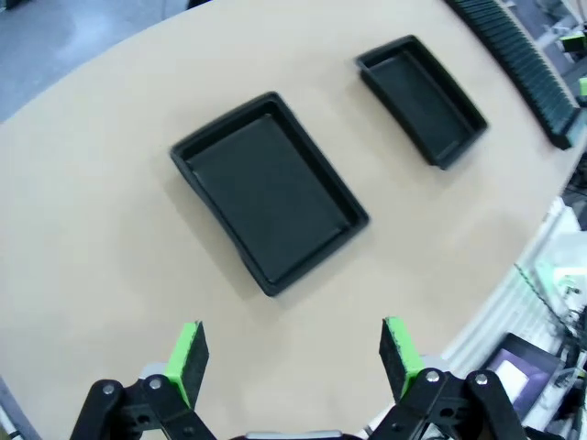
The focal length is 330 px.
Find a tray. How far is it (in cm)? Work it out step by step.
Pixel: (278, 197)
Edge pixels: (219, 118), (321, 260)
Apparent span = √((321 - 219)² + (260 - 118)²) = 175 px
Physical span ≈ 18.4 cm
Distance = focal length · physical span / apparent span = 330 · 18.4 / 175 = 34.7 cm
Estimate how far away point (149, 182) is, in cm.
33.9
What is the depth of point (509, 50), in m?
0.501
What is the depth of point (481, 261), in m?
0.414
